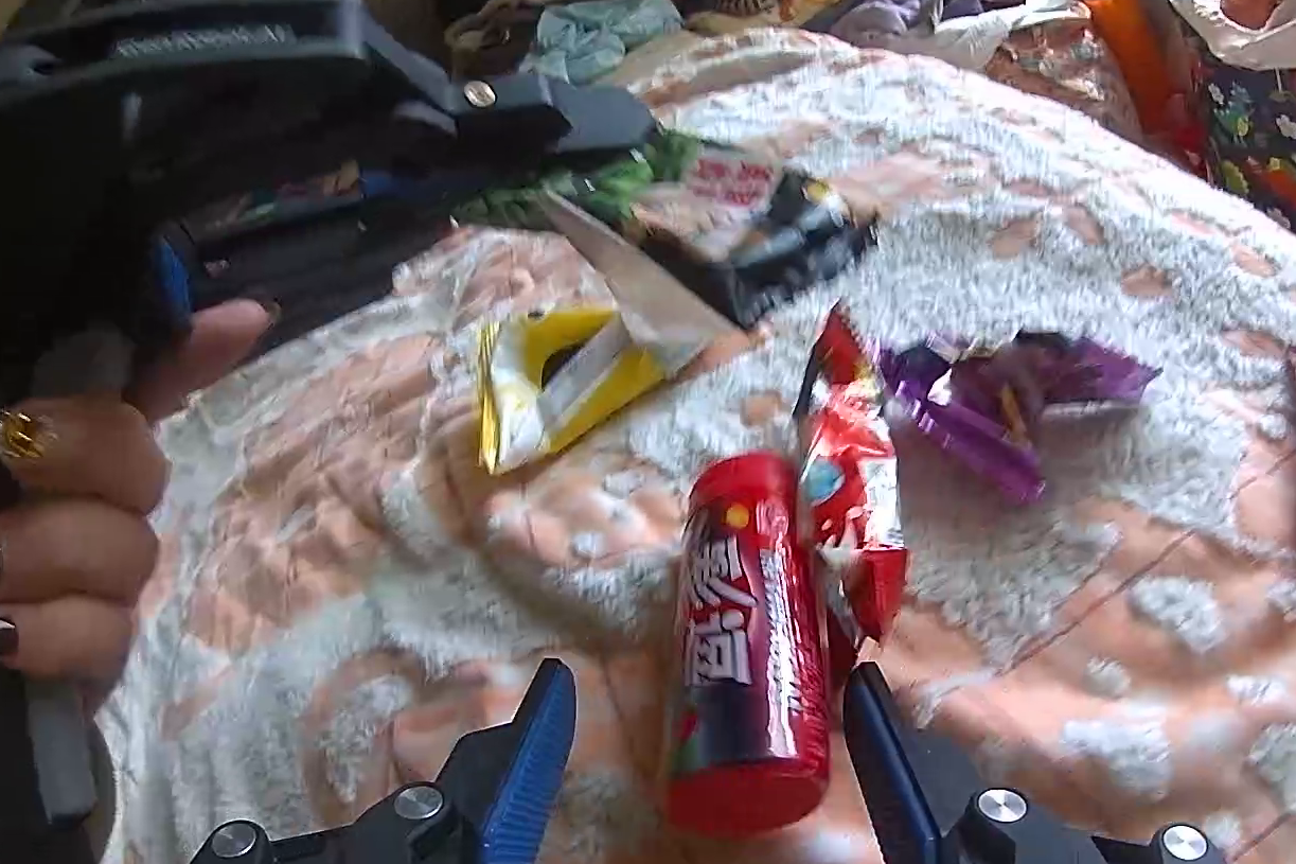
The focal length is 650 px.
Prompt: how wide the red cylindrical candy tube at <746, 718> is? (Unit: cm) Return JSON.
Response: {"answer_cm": 2.8}

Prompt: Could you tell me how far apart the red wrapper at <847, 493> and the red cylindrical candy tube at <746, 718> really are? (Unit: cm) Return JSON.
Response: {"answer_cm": 5.1}

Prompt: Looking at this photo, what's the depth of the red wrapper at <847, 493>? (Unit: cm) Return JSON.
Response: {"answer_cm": 13.2}

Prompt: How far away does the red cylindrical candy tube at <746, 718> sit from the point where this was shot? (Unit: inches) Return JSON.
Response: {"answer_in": 4.3}

